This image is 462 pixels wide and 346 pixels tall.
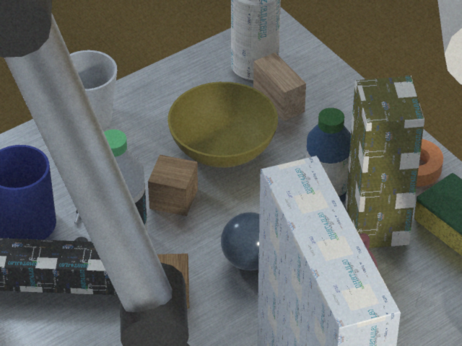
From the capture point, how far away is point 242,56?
1.934 meters

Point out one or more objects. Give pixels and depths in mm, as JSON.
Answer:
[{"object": "box", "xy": [384, 159], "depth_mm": 1656}, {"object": "bowl", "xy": [222, 123], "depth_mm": 1900}]

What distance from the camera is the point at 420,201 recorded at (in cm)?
176.0

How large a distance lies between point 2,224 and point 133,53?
155.3cm

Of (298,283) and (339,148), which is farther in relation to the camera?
(339,148)

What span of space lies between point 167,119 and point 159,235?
0.155m

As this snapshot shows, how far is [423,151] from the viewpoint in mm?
1850

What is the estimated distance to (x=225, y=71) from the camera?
197.7 cm

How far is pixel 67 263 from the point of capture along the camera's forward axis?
1.688 meters

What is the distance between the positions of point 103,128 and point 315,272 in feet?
2.005

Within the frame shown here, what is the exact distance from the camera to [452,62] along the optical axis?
133.6 cm

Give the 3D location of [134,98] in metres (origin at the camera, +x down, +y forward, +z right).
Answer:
(-0.096, 1.941, -0.124)

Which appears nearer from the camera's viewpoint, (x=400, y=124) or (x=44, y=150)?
(x=400, y=124)

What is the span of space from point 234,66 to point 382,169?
0.363m

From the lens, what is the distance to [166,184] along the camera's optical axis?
1.767m

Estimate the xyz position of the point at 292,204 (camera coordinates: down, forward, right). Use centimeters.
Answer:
(2.9, 141.4, 5.8)

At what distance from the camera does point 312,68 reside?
6.500 ft

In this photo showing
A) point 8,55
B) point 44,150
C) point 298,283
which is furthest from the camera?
point 44,150
